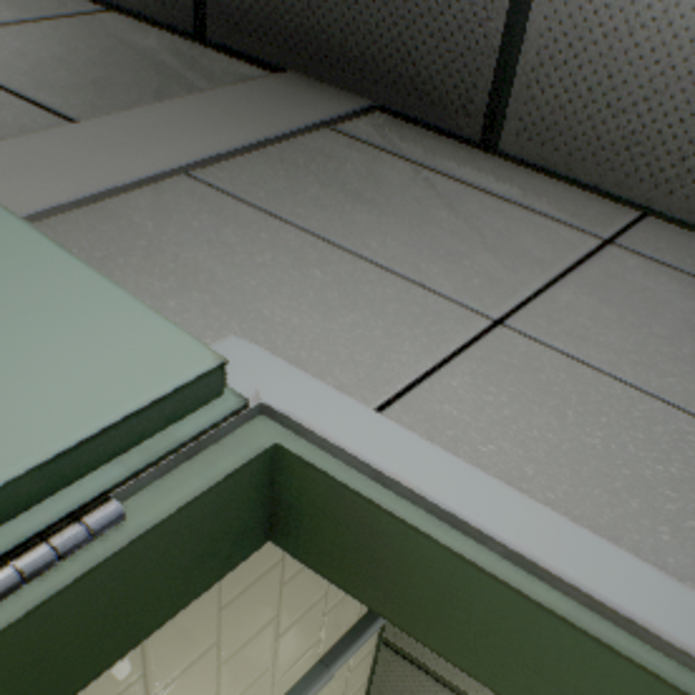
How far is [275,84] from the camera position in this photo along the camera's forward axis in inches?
90.9

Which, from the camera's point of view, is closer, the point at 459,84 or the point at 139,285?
the point at 139,285

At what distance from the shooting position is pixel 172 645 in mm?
1871

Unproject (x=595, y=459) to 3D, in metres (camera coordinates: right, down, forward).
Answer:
(0.36, 0.17, 1.16)

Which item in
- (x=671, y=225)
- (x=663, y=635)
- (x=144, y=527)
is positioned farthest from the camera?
(x=671, y=225)

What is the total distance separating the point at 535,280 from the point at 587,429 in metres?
0.46

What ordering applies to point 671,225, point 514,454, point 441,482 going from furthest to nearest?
1. point 671,225
2. point 514,454
3. point 441,482

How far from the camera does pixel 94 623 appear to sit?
923mm

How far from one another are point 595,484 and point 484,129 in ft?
4.10

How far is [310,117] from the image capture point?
7.00 feet

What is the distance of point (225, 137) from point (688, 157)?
1.03m

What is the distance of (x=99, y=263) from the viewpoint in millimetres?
1459

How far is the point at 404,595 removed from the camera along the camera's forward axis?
3.46ft

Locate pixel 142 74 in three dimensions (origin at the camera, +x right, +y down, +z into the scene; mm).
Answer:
(-548, -708, 2336)

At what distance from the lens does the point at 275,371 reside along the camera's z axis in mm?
1194

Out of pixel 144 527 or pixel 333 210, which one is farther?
pixel 333 210

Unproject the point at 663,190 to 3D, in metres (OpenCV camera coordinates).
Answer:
(0.72, -0.34, 1.89)

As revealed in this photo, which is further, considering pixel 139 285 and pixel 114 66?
pixel 114 66

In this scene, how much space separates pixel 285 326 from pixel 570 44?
1.03 m

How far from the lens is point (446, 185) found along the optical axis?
1.94 m

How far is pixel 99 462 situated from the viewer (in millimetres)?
955

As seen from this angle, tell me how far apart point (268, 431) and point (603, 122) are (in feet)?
4.04

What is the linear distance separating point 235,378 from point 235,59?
1.64m
